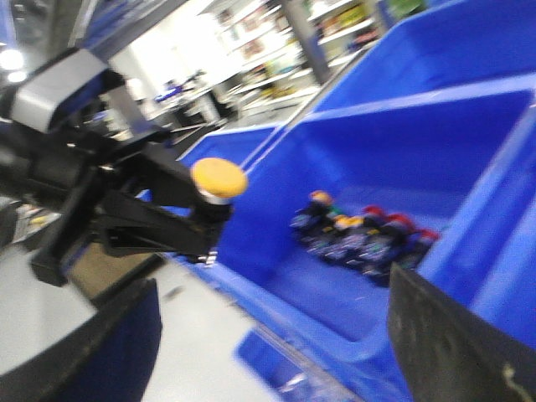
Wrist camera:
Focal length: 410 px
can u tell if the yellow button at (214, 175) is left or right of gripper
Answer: left
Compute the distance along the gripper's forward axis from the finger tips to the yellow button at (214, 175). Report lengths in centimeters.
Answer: ~16.4 centimeters
